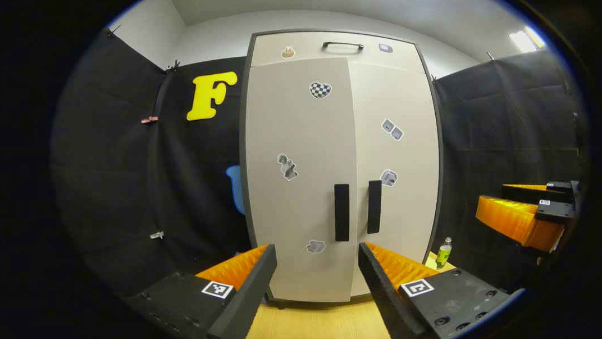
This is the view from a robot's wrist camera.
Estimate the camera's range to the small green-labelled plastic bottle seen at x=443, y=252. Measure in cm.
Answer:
51.2
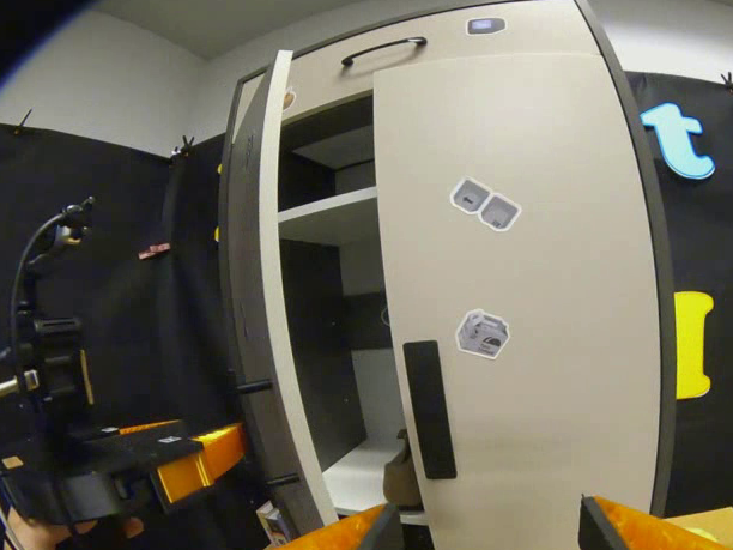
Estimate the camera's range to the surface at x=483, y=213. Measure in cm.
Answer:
33.5
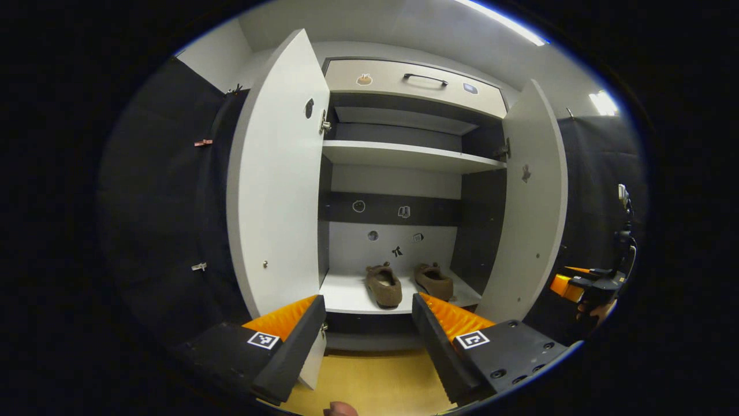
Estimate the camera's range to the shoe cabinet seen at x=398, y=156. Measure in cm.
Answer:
46.5
